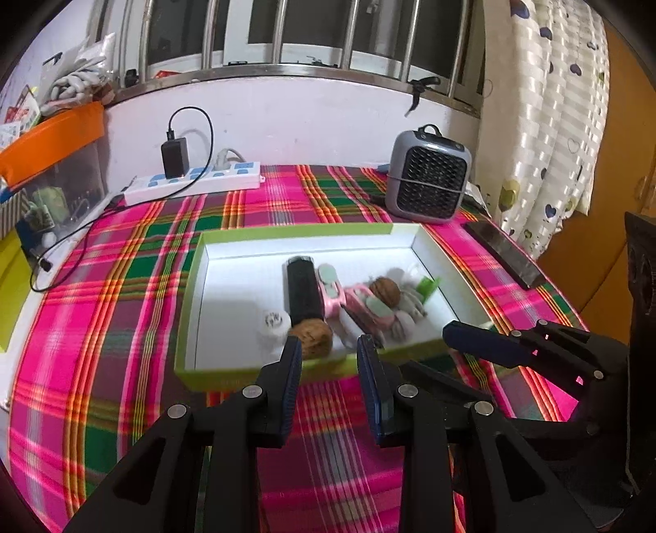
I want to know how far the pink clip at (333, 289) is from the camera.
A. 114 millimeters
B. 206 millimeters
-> B
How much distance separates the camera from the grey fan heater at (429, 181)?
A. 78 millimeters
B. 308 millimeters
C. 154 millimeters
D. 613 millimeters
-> B
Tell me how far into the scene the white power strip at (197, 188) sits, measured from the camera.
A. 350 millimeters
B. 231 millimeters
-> A
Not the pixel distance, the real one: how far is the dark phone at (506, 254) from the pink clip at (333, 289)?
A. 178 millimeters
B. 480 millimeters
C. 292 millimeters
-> C
